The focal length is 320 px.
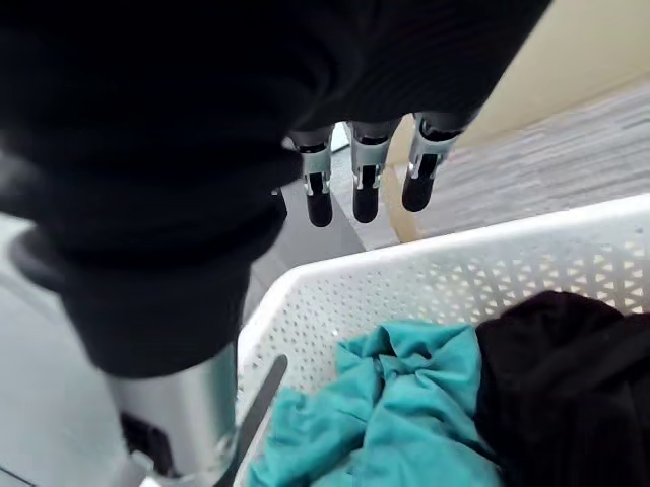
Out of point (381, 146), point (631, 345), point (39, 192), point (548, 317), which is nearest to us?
point (39, 192)

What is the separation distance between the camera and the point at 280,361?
251 mm

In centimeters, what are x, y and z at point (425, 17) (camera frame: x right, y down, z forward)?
(2.0, -4.2, 5.7)

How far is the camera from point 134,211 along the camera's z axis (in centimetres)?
4.9

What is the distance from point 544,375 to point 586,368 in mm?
22

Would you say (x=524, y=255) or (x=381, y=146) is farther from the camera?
(x=524, y=255)

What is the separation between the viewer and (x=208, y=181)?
0.05 m

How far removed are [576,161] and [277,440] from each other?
97.9cm

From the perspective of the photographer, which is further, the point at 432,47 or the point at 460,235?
the point at 460,235

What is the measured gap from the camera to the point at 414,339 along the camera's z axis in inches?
11.15

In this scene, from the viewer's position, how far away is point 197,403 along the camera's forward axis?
74 mm

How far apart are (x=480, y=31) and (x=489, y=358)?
9.64 inches

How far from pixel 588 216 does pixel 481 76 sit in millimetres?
215

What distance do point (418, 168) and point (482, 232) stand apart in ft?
0.47

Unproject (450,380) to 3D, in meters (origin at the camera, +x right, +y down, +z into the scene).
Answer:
(0.109, 0.095, 0.253)

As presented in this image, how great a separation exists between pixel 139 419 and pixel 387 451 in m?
0.21

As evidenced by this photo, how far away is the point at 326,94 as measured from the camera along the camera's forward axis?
0.06 meters

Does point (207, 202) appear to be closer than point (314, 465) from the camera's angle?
Yes

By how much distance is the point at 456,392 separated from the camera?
9.81 inches

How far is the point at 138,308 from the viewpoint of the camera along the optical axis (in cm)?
5.7

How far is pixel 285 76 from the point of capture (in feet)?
0.17

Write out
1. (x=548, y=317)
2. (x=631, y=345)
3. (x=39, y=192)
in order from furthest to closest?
1. (x=548, y=317)
2. (x=631, y=345)
3. (x=39, y=192)

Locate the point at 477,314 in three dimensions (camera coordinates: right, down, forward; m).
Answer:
(0.149, 0.049, 0.288)
